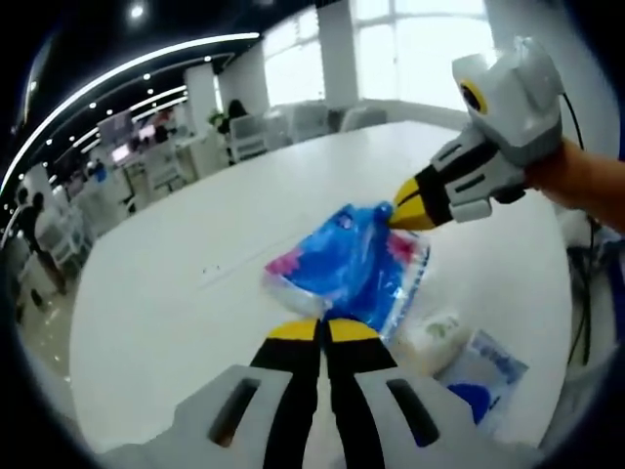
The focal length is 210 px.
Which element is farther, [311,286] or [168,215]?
[168,215]

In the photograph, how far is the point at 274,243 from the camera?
14.86 inches

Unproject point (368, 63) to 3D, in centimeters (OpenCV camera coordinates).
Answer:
(61.0, -213.2, 199.1)

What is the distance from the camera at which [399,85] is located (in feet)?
6.262

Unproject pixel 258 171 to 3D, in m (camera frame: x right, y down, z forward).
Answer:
(-0.233, -0.216, 0.724)

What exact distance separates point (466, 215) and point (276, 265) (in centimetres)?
14.1

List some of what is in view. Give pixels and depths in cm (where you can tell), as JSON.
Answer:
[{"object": "packet", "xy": [483, 376]}, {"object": "white table", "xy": [165, 322], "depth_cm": 23.8}, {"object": "blue plastic bag", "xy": [344, 266], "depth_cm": 14.8}]

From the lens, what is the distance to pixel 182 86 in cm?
353.7

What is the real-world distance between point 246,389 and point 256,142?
107.73 inches

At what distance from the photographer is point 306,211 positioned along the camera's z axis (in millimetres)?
458

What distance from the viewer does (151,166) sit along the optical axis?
193.6cm

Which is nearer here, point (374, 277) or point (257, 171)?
point (374, 277)

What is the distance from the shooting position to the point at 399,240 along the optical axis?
0.172m

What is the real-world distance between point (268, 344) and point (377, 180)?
55.3 cm

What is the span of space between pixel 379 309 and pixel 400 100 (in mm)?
2648

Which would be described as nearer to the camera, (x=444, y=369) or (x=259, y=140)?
(x=444, y=369)

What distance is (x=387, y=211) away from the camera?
0.572 ft

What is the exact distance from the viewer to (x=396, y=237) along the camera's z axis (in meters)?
0.174
